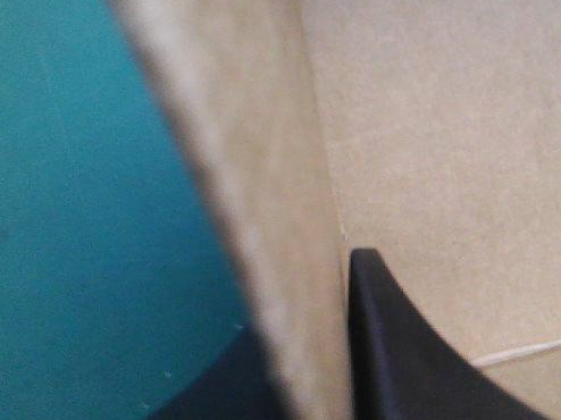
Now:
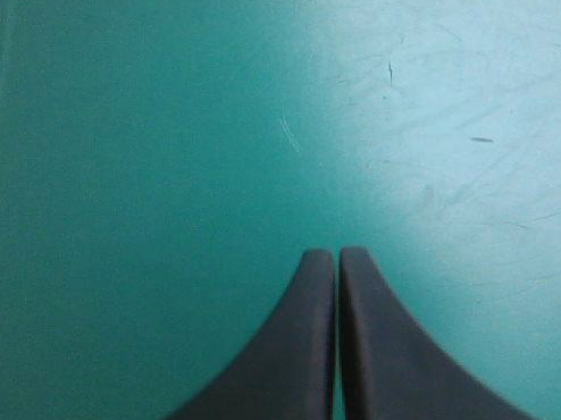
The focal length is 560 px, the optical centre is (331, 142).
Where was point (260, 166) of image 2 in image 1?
out of view
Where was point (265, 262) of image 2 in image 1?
out of view
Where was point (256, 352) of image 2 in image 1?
on the gripper
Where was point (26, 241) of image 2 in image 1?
out of view
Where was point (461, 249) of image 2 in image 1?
out of view
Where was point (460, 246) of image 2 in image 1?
out of view
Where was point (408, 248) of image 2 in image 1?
out of view
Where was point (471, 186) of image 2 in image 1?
out of view
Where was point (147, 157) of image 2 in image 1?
out of view
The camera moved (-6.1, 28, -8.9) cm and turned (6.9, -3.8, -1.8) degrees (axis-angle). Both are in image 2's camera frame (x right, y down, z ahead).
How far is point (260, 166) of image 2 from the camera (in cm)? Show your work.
Same point in image 1: out of view, so can't triangulate
Depth ≈ 25.9 cm
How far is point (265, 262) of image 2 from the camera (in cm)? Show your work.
Same point in image 1: out of view, so can't triangulate
Depth ≈ 25.3 cm
